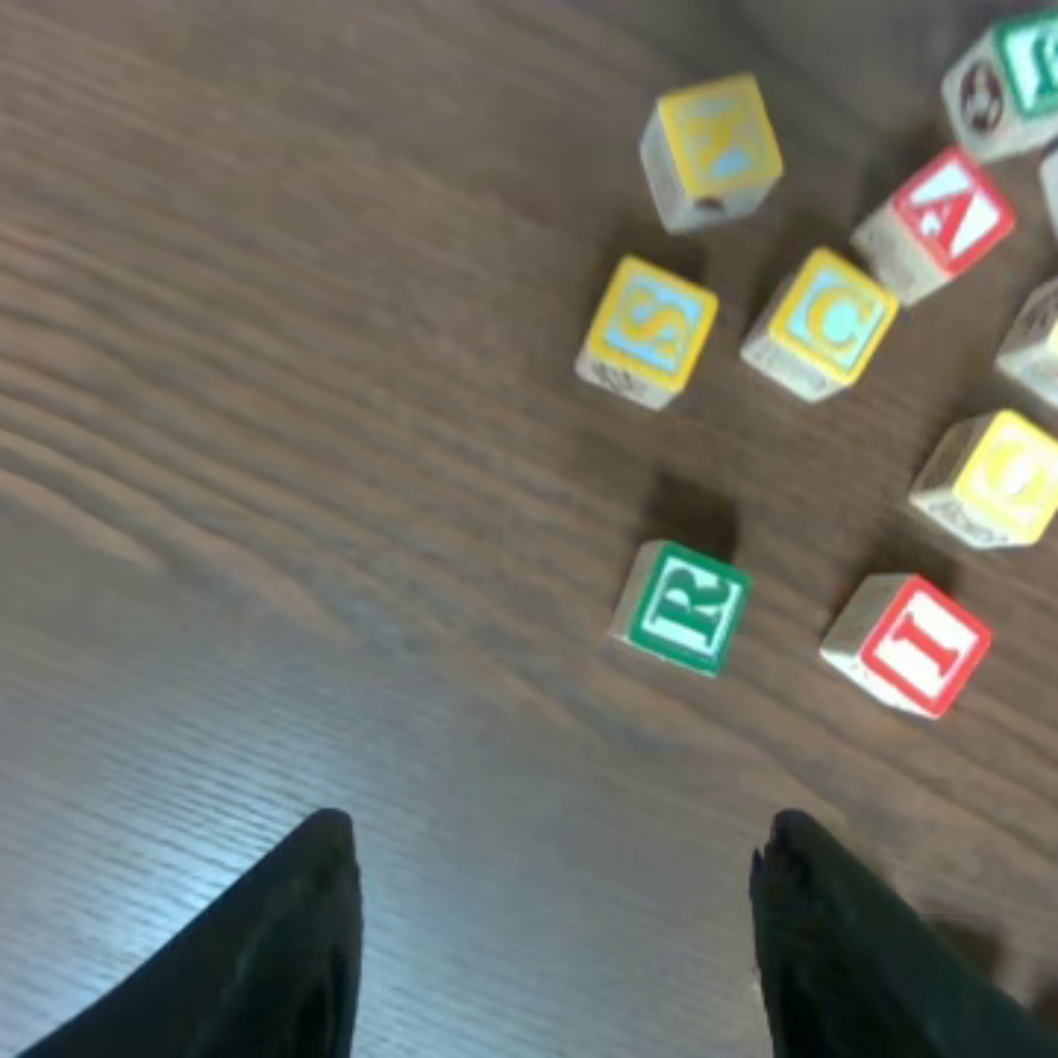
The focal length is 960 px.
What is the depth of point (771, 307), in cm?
28.5
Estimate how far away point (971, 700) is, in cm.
29.9
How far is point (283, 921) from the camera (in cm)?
7.2
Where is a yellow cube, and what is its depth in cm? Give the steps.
Pixel: (650, 324)
Opposite edges: (621, 396), (672, 277)
Apparent size = √((672 − 621)² + (396 − 277)²) = 129 px
Physical size ≈ 3.6 cm
Depth = focal length × physical size / apparent size = 960 × 3.6 / 129 = 26.8 cm
